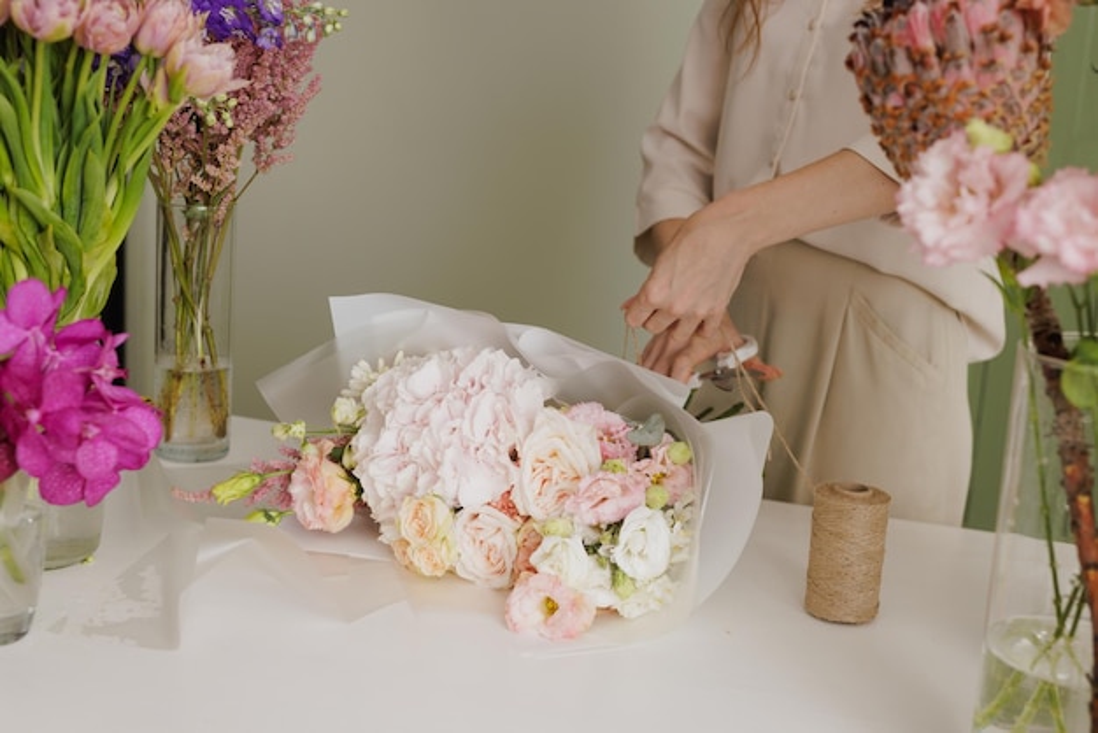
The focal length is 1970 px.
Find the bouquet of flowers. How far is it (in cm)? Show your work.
Location: (509, 465)
Edge pixels: (267, 397), (746, 528)
Apparent size = sqrt((746 - 267)^2 + (528 - 397)^2) = 497 px
Physical size ≈ 40.0 cm
Depth = focal length * physical size / apparent size = 1970 * 40.0 / 497 = 158.6 cm
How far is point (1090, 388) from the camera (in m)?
1.214
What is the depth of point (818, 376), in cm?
226.3
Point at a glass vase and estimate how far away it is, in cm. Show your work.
Location: (193, 332)
Edge pixels: (193, 462), (195, 206)
Apparent size = sqrt((195 - 193)^2 + (462 - 206)^2) = 256 px
Physical size ≈ 24.7 cm
Depth = focal length * physical size / apparent size = 1970 * 24.7 / 256 = 190.1 cm
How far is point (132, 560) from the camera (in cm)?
165.0
